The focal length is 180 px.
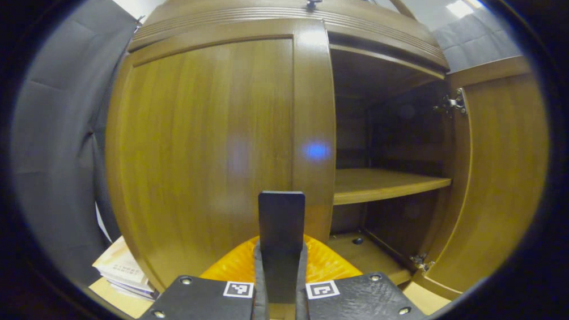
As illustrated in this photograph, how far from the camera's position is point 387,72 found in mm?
275

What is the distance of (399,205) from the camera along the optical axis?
0.427 metres

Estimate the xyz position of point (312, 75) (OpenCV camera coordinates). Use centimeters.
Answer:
(2.8, -9.4, 15.9)

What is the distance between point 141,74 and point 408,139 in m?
0.571

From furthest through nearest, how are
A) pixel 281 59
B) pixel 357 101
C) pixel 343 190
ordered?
pixel 357 101 > pixel 343 190 > pixel 281 59

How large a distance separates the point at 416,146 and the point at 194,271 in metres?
0.525

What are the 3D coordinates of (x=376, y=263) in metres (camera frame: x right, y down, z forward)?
(0.270, 0.348, 0.402)

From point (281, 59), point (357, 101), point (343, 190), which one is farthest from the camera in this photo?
point (357, 101)

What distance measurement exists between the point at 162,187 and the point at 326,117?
200 millimetres

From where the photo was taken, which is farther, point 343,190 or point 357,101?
point 357,101

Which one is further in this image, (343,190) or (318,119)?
(343,190)

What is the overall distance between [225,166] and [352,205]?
1.833ft

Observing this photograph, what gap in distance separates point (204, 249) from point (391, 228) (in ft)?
1.678

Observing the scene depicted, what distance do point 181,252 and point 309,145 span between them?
8.81 inches

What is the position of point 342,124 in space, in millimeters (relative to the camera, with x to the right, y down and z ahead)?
(189, -130, 561)

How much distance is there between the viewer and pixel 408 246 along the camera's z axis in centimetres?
35.2

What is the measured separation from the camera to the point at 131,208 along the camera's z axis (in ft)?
0.589

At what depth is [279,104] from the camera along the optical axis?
0.538ft

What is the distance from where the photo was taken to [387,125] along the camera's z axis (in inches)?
18.63

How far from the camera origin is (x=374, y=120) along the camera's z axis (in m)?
0.543

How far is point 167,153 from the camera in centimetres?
17.2

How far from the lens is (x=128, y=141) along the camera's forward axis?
0.171m
